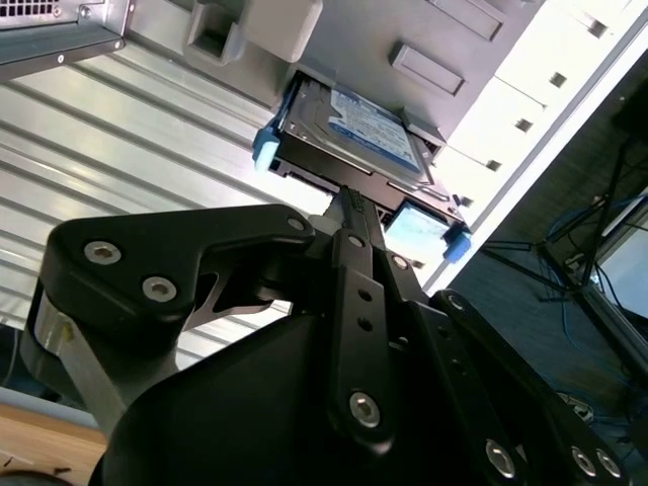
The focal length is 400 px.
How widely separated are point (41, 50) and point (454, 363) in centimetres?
25.9

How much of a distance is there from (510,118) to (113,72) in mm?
322

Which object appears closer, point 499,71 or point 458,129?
point 499,71

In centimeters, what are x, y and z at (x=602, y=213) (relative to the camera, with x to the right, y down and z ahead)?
(75.9, -7.2, 107.6)

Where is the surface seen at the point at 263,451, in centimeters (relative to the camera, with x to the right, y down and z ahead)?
(-0.9, 3.2, 6.0)

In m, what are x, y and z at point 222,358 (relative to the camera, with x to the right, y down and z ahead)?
(-0.018, 0.022, 0.072)

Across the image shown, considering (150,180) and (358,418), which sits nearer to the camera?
(358,418)

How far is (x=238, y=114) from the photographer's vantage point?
33.3cm

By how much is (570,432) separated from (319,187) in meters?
0.14

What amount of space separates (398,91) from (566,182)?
1.13 metres

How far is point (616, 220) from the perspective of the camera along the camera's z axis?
1.04 metres

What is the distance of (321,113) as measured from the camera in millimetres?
222

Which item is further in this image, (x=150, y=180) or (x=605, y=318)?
(x=605, y=318)

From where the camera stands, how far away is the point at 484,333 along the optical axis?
0.365 ft

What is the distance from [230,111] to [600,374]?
194.0 cm

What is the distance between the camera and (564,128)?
32.7 centimetres

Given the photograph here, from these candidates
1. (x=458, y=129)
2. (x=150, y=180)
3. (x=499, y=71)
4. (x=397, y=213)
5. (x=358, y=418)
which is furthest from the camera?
(x=150, y=180)

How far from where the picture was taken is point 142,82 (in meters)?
0.32

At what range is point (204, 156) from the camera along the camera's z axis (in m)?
0.35

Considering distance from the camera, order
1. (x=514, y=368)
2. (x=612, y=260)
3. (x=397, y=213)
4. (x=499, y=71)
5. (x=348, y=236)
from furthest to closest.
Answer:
(x=612, y=260) > (x=499, y=71) > (x=397, y=213) > (x=348, y=236) > (x=514, y=368)

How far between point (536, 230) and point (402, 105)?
1.17m

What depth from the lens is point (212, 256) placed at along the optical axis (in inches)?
3.69

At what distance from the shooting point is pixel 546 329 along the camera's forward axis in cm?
153.7
